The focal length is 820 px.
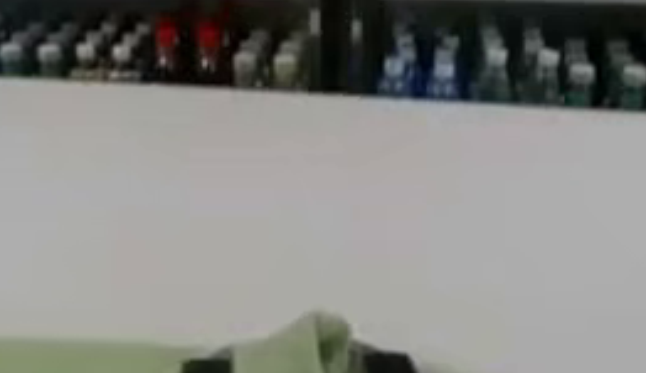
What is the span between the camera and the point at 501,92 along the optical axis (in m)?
1.356

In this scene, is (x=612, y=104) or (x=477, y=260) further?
(x=612, y=104)

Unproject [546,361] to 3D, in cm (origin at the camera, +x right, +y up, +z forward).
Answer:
(10.0, -7.9, 37.1)

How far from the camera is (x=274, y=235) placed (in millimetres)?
459

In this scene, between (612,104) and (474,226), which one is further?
(612,104)

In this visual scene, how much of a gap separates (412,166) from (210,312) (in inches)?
7.51

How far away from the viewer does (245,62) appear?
1394 millimetres

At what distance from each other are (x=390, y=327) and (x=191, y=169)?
0.198m

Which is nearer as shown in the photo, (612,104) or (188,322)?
(188,322)

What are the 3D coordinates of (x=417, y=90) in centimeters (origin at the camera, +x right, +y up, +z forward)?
(15.9, 16.3, 140.3)

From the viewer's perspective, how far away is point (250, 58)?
1395mm

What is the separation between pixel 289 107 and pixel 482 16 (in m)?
0.998

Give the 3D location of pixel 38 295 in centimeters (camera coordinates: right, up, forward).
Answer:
(-14.5, -5.5, 40.8)

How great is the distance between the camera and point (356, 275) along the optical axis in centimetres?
42.9

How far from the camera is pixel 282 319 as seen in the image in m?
0.393

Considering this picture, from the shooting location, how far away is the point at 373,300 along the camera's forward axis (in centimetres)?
40.9

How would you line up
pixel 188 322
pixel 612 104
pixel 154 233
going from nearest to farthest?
pixel 188 322 → pixel 154 233 → pixel 612 104

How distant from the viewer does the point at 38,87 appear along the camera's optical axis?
64.8 cm

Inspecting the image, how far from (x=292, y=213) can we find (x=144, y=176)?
0.106 m

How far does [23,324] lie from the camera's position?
1.264 ft

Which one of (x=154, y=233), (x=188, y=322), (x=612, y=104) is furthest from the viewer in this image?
(x=612, y=104)

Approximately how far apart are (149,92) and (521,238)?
0.320 m

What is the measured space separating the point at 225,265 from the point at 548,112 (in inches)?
11.35
